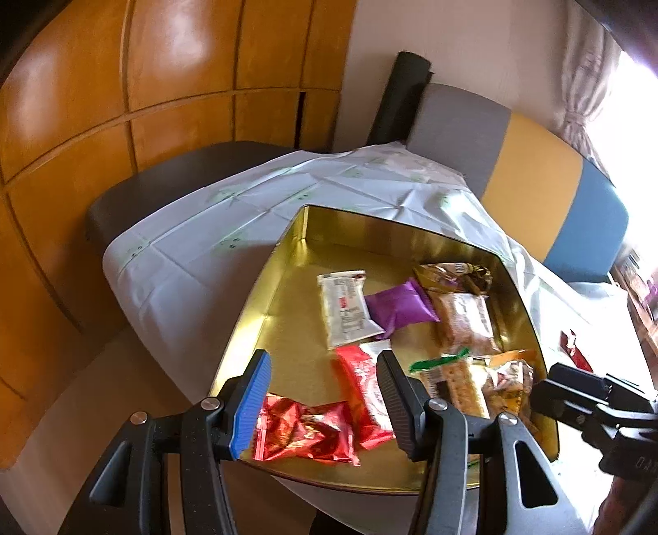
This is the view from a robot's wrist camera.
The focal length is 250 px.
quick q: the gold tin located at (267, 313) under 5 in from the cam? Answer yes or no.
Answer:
no
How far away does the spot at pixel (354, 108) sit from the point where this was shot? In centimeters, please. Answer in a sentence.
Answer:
From the viewpoint of this photo, the spot at pixel (354, 108) is 114.9 cm away.
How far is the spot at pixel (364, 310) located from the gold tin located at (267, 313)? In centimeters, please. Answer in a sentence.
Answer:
The real-world distance between the spot at pixel (364, 310) and the gold tin located at (267, 313) is approximately 9.0 cm.
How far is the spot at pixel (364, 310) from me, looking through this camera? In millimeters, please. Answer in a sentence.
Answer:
Looking through the camera, the spot at pixel (364, 310) is about 230 mm away.
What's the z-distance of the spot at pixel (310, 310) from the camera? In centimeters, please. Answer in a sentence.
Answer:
In this image, the depth of the spot at pixel (310, 310) is roughly 24.6 cm.
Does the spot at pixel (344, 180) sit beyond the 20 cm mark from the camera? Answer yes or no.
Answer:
yes
